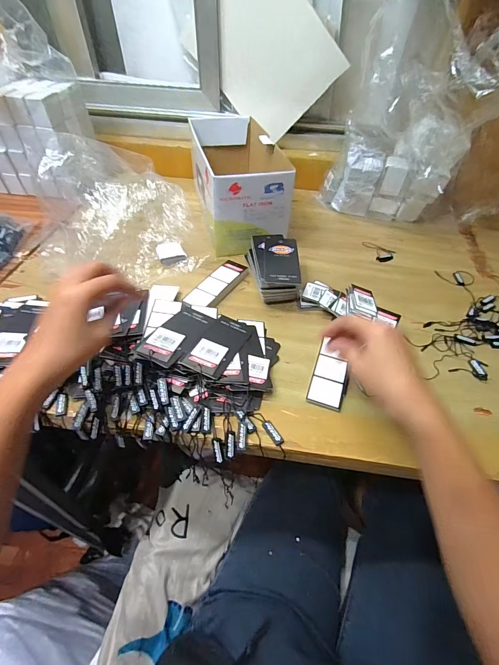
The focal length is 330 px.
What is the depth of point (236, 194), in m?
0.547
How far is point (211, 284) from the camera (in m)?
0.486
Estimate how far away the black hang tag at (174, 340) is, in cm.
39.9
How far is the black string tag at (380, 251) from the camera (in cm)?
58.0
